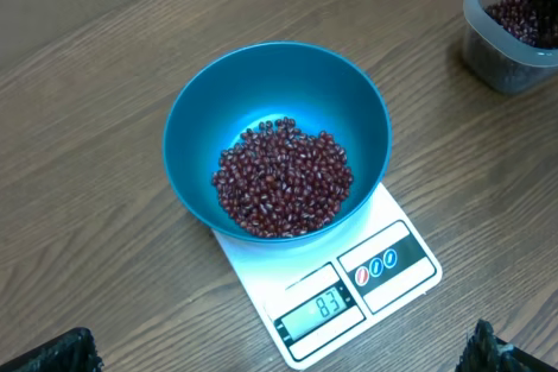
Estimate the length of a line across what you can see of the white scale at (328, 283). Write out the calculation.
Physical size: about 15.1 cm
Opposite edges: (254, 304), (406, 216)
Apparent size = sqrt((406 - 254)^2 + (304 - 216)^2) = 176 px
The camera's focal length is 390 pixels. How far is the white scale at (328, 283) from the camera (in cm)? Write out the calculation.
Depth = focal length * physical size / apparent size = 390 * 15.1 / 176 = 33.5 cm
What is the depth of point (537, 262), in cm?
33.8
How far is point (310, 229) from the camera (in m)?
0.310
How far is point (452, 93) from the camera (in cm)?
40.4
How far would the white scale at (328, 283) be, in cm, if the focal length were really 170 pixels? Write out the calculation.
Depth = focal length * physical size / apparent size = 170 * 15.1 / 176 = 14.6 cm
